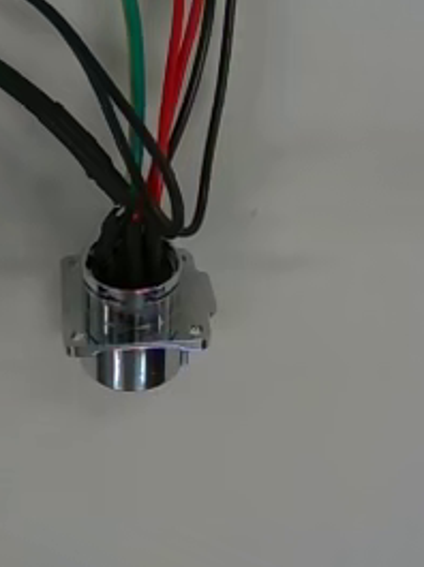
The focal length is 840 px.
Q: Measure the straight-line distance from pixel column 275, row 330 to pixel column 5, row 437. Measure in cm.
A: About 7cm
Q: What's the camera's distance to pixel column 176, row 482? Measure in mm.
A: About 224mm
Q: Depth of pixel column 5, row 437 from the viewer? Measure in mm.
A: About 217mm
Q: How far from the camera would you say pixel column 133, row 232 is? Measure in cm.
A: About 18cm
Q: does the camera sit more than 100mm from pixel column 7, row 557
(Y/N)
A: Y
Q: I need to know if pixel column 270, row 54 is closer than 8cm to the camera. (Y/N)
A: N
